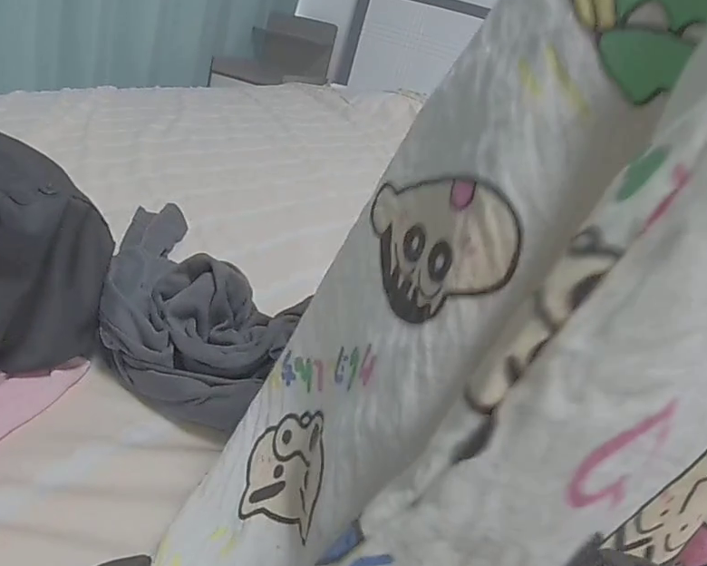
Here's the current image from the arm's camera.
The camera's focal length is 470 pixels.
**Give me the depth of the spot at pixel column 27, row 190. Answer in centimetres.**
21.9 centimetres

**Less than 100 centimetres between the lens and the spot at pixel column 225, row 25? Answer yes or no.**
no

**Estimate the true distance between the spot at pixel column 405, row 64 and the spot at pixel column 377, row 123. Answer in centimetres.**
58.2 centimetres

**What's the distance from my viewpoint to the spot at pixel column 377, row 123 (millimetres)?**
1246 millimetres

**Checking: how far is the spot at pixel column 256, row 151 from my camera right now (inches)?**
31.7 inches

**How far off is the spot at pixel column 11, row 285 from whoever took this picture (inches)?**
8.5 inches

